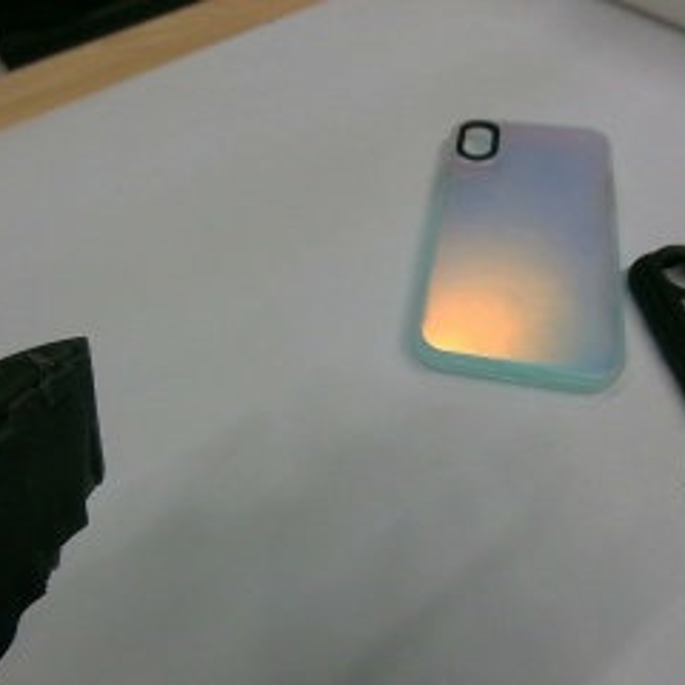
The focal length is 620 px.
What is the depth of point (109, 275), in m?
0.261
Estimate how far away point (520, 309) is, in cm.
24.1
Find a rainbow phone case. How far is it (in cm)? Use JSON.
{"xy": [518, 289], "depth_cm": 24.7}
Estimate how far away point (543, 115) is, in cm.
31.8
